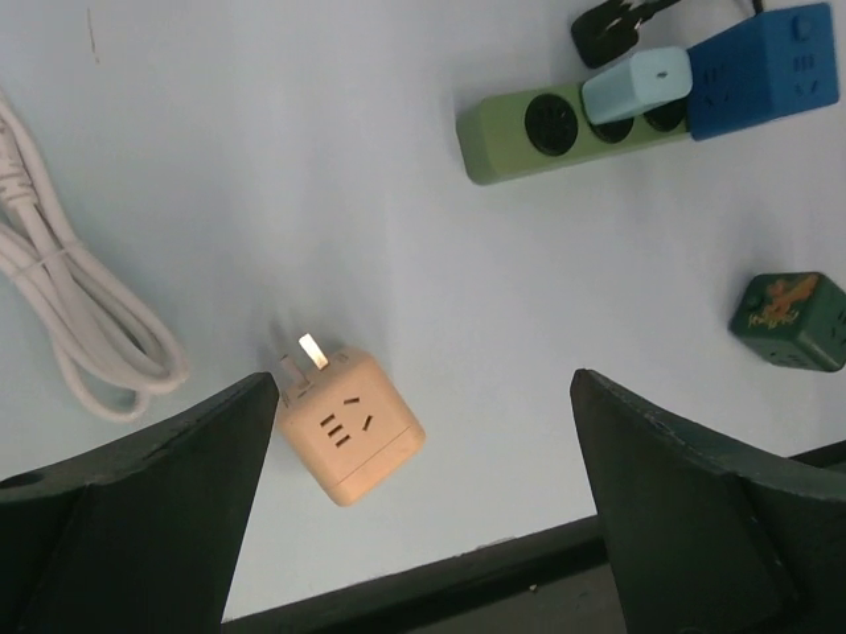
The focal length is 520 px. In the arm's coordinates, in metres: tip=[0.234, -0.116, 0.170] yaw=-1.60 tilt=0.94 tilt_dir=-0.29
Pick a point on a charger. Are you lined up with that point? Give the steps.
Charger: at (345, 419)
Going straight down, the gripper lands at: (342, 359)
Offset right in the image ≈ -0.001 m
Offset up in the image ≈ -0.029 m
Image right, in the arm's axes = (cos(yaw), sin(yaw)) = (cos(-1.60), sin(-1.60)) = (-0.029, -1.000)
Image up, in the arm's axes = (-sin(yaw), cos(yaw)) = (1.000, -0.029)
Move = offset right · image right + offset up · image up = -0.001 · (-0.029, -1.000) + (-0.029) · (1.000, -0.029) = (-0.029, 0.002) m
Goal = tip + move = (0.234, -0.116) + (-0.029, 0.002) = (0.205, -0.114) m
Length of the move = √((-0.029)² + 0.002²) = 0.029 m
Lined up (within 0.02 m)? 0.029 ≥ 0.02, so no
